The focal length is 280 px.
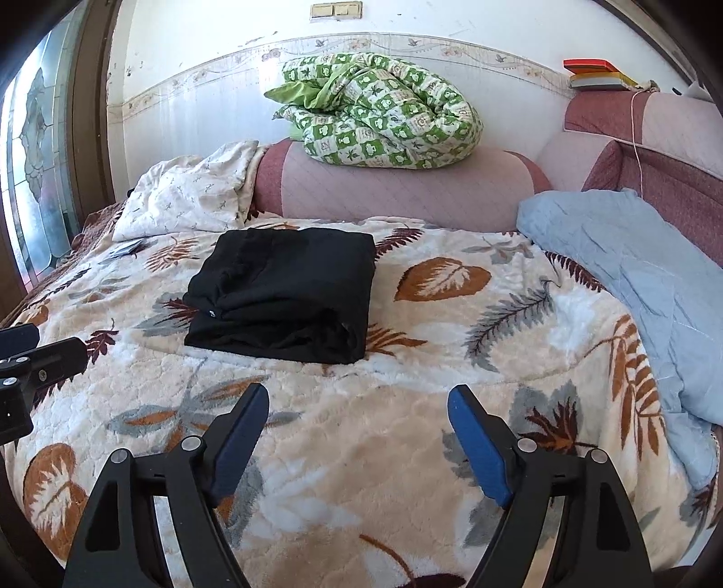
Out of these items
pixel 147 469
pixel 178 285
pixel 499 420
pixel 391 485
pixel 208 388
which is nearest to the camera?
pixel 147 469

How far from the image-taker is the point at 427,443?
16.7 cm

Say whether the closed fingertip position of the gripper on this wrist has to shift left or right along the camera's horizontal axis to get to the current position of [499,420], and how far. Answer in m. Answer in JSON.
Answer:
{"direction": "right", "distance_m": 0.050}

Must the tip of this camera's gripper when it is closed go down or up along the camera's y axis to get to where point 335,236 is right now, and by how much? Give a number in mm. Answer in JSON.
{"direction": "up", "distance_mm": 125}

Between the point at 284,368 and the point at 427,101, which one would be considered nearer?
the point at 284,368

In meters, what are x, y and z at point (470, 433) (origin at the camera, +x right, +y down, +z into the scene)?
(0.042, 0.045, 0.090)

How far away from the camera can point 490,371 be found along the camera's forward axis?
226mm

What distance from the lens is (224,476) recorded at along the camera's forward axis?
6.4 centimetres

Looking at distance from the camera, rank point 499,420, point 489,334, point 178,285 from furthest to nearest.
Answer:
point 178,285
point 489,334
point 499,420

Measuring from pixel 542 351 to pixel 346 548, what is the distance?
0.845ft

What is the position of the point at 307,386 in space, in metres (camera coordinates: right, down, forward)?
(-0.039, 0.058, 0.208)

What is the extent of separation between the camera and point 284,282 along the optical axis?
9.11 inches

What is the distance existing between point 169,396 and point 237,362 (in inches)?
2.79

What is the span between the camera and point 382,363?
0.22m

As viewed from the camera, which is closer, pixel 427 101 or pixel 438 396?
pixel 438 396

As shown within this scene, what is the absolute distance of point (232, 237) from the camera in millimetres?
311

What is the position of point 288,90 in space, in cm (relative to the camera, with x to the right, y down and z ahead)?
(-16.6, -52.8, 49.1)

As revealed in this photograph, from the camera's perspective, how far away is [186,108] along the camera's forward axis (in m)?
0.70

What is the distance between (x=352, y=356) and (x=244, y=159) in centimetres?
64.3

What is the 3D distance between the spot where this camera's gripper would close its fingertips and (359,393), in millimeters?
73

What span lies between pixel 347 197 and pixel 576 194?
53.4 centimetres

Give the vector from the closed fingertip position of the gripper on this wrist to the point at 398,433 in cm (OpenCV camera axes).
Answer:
(2.7, 4.6, 4.5)

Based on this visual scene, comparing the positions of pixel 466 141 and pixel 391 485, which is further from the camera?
pixel 466 141

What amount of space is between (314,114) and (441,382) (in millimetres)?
628

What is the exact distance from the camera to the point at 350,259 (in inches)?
10.53

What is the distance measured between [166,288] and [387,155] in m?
0.48

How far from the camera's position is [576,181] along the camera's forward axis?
511 millimetres
